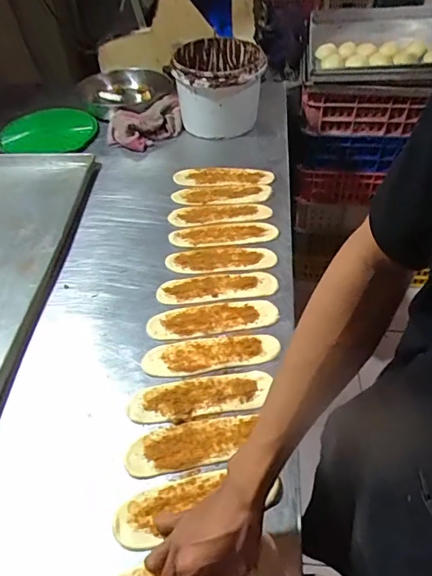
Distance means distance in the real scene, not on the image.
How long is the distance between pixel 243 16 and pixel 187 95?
491 mm

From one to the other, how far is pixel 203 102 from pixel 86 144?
0.299 meters

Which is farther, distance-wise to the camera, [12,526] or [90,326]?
[90,326]

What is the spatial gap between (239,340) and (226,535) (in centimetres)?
31.9

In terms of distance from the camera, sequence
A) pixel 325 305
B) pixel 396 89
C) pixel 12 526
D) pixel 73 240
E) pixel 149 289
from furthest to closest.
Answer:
pixel 396 89 > pixel 73 240 > pixel 149 289 > pixel 12 526 > pixel 325 305

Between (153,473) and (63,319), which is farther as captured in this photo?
(63,319)

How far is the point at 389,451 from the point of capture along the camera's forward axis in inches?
15.69

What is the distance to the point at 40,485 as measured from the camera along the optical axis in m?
0.587

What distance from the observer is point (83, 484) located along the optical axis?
0.594 m

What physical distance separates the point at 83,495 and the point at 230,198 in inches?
25.06

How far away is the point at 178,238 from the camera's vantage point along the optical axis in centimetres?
89.7

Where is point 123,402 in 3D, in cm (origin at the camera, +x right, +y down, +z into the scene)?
(-13.2, 16.4, 66.3)

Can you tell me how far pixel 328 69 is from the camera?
1.314m

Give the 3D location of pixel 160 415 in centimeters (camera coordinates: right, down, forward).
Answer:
(-7.8, 18.0, 65.0)

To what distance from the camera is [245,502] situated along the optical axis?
1.497 feet

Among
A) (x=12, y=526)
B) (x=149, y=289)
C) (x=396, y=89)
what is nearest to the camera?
(x=12, y=526)

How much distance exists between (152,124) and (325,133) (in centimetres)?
60.6

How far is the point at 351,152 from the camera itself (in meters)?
1.506

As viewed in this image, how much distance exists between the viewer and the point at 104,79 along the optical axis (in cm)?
127.2

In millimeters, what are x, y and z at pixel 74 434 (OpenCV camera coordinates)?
(-193, 199, 629)

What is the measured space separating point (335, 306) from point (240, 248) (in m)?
0.457

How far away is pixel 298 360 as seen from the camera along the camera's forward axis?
17.91 inches

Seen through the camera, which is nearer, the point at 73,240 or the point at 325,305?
the point at 325,305
